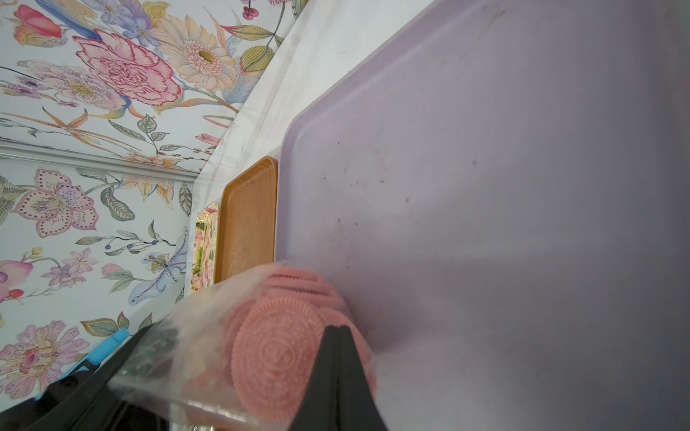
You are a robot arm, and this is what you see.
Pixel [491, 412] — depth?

The camera is 86 millimeters from pixel [491, 412].

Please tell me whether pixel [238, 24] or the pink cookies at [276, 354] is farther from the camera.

Pixel [238, 24], by depth.

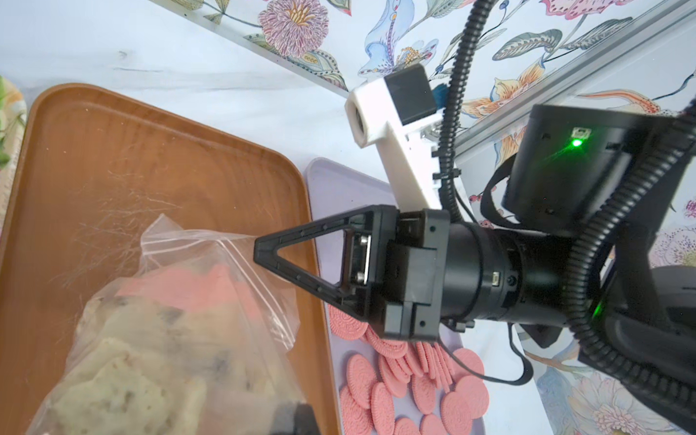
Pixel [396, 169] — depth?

The camera is 211 millimeters from pixel [396, 169].

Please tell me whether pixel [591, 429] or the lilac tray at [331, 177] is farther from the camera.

Pixel [591, 429], by depth.

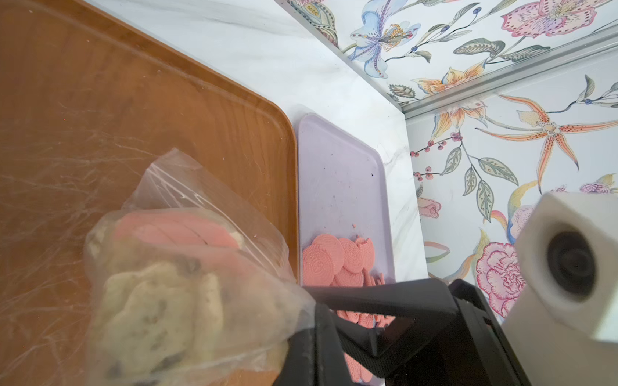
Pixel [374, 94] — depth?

The camera is 481 millimeters from pixel [374, 94].

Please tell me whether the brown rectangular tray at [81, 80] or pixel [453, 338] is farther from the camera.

The brown rectangular tray at [81, 80], by depth.

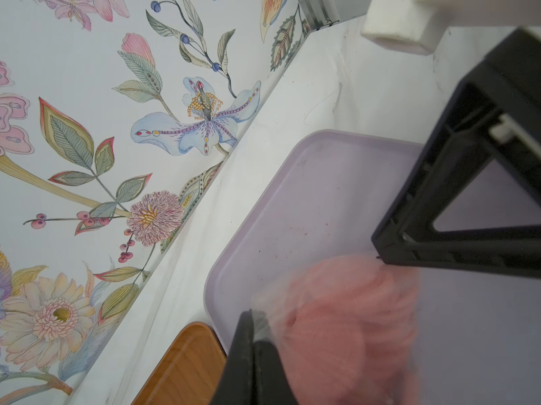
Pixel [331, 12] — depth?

The camera is 437 millimeters from pixel [331, 12].

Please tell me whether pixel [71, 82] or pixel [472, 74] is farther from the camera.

Pixel [71, 82], by depth.

